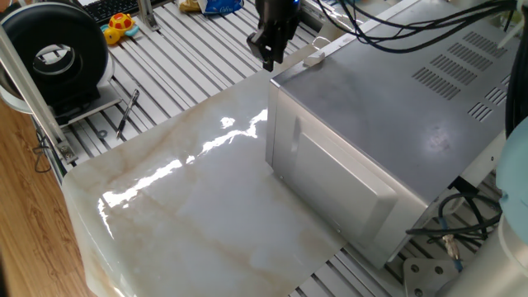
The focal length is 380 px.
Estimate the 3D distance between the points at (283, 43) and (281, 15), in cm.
9.7
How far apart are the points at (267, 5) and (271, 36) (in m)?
0.07
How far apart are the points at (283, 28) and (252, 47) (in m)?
0.07
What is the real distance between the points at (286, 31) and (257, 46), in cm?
7.4
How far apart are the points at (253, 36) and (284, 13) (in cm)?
6.3
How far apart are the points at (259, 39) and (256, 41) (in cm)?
0.7
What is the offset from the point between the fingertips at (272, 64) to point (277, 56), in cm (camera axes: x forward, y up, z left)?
-0.1, 1.6, -1.0
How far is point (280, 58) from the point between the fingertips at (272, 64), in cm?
2.0
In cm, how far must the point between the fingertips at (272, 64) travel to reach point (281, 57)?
2.3
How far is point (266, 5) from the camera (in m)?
0.62
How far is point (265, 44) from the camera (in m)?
0.69
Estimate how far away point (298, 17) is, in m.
0.71
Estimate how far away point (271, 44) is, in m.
0.68
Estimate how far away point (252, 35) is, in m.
0.65
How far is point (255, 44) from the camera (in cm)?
64.9
